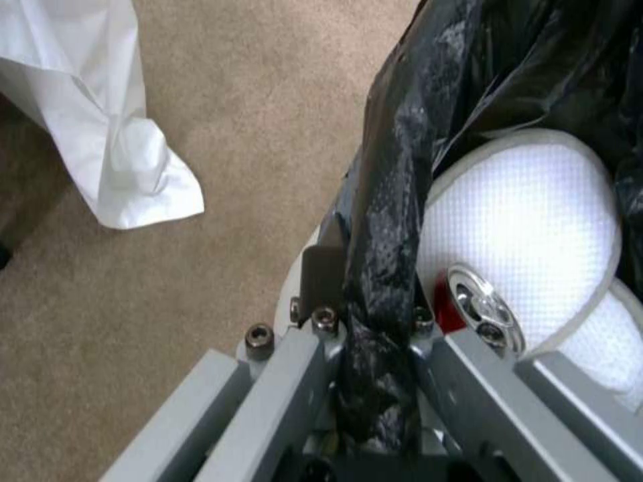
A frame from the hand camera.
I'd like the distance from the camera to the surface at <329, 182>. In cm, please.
53.9 cm

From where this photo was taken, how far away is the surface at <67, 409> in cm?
32.5 cm

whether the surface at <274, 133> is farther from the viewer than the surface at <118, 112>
yes

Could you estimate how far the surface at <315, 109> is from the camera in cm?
58.5 cm

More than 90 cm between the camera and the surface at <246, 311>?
no

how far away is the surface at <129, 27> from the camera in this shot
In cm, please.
36.6 cm

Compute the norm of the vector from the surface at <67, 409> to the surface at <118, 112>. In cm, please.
24.2 cm

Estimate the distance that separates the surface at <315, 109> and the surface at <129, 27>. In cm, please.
30.0 cm

